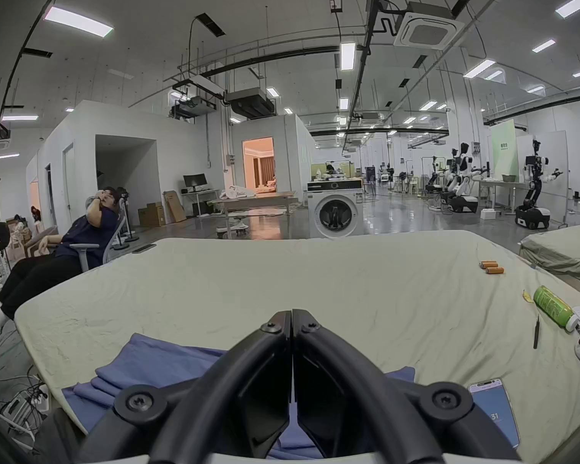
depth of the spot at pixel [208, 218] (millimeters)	5867
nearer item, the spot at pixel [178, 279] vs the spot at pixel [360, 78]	spot at pixel [178, 279]
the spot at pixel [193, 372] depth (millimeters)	349
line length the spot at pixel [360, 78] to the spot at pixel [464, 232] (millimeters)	5848
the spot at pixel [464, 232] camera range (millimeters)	965
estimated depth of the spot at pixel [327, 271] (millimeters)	762
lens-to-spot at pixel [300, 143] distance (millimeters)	7081
